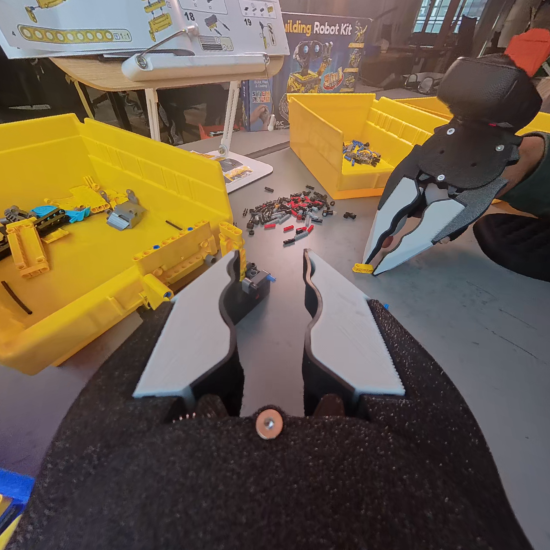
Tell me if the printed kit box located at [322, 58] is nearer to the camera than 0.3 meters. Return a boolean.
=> false
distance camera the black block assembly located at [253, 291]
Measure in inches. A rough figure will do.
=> Approximately 8 inches.
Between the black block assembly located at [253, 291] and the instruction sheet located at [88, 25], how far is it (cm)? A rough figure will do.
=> Straight line: 30 centimeters.
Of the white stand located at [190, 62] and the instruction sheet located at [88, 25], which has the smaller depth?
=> It's the instruction sheet.
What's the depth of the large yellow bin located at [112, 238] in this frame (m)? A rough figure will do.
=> Depth: 0.30 meters.
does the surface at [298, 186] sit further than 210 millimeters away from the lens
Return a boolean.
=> true
